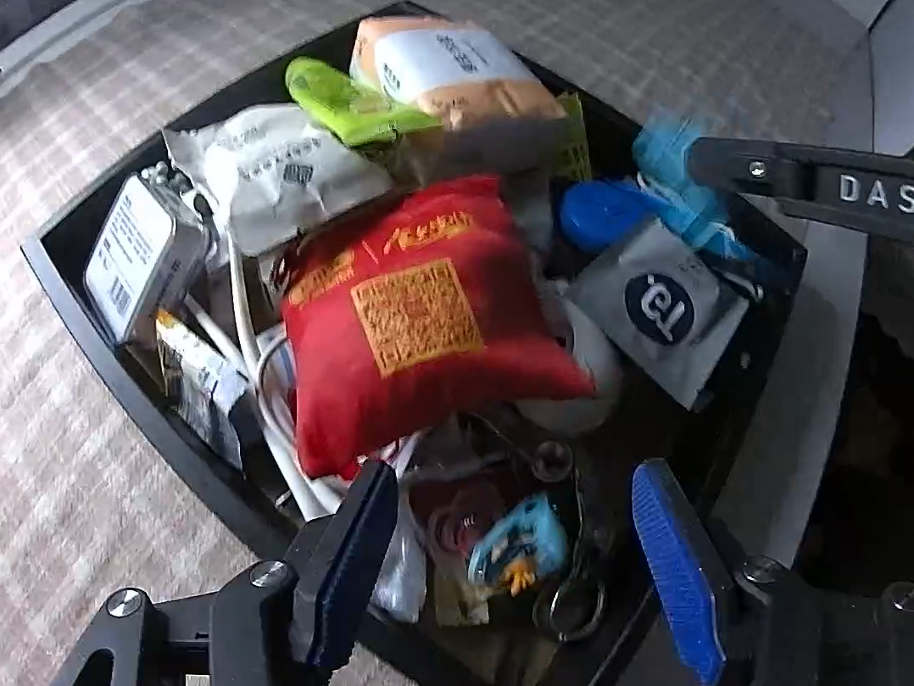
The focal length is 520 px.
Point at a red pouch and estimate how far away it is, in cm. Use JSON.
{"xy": [413, 314], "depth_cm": 16.5}
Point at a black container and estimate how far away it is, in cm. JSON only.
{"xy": [700, 444], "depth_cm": 23.4}
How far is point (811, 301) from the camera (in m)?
0.35
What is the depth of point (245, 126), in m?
0.21
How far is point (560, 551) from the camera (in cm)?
19.4
